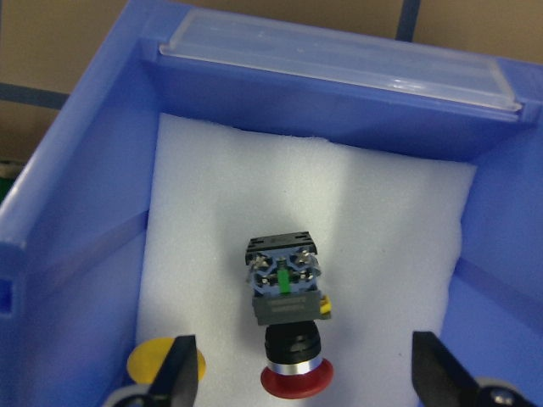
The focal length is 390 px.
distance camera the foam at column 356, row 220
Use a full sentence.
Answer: The foam at column 356, row 220 is at a depth of 21.3 cm.
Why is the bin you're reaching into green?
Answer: The bin isn't green; it's blue.
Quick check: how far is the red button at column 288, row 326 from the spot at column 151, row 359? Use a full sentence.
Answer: Measured point to point, the red button at column 288, row 326 and the spot at column 151, row 359 are 6.9 cm apart.
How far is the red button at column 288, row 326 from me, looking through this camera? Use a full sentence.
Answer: The depth of the red button at column 288, row 326 is 19.1 cm.
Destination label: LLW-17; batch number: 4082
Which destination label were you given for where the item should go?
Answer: LLW-17
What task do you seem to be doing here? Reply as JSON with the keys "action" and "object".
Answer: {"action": "picking up from or placing into a bin", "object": "push-button switch"}
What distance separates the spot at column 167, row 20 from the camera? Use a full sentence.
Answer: The camera sees the spot at column 167, row 20 at a depth of 17.2 cm.
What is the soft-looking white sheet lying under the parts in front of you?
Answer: It looks like a sheet of foam padding.
